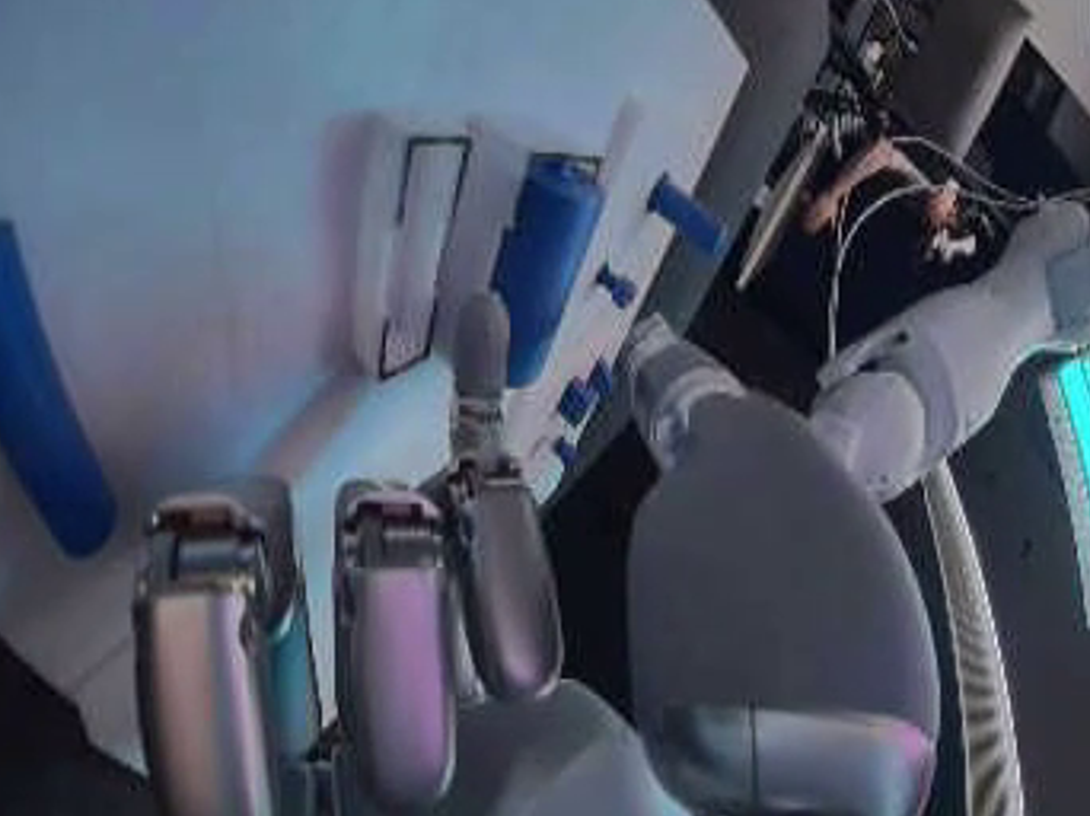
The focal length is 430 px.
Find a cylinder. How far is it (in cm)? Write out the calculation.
Pixel: (537, 256)
Edge pixels: (497, 253), (576, 279)
Apparent span = sqrt((576 - 497)**2 + (279 - 253)**2) = 83 px
Actual span ~ 2.4 cm
Depth = focal length * actual span / apparent span = 430 * 2.4 / 83 = 12.4 cm
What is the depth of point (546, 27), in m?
0.10
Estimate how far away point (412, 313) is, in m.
0.12
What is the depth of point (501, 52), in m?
0.09
